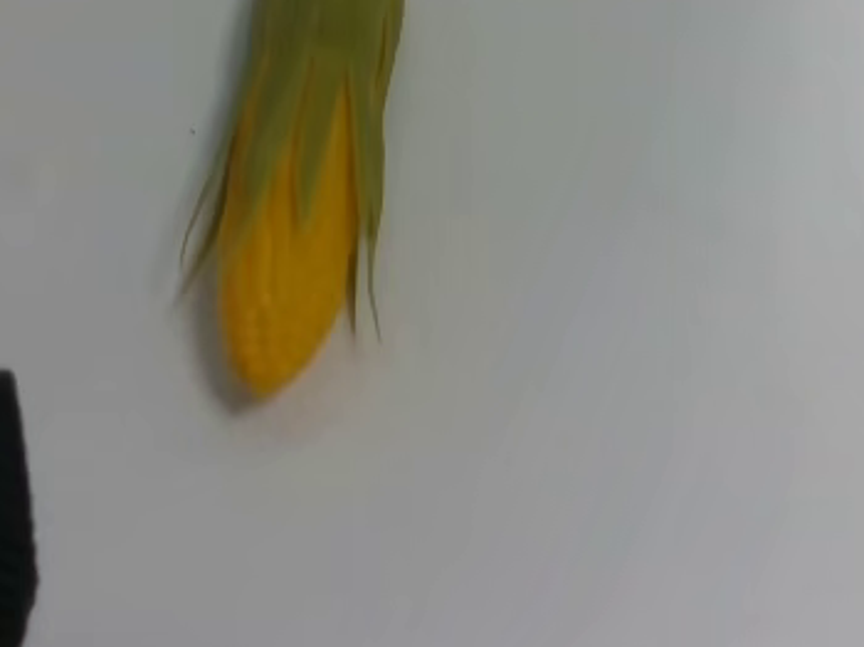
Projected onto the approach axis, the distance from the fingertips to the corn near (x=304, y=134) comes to 29.6 cm.
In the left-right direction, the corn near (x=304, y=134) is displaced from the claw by 5.5 cm to the left.
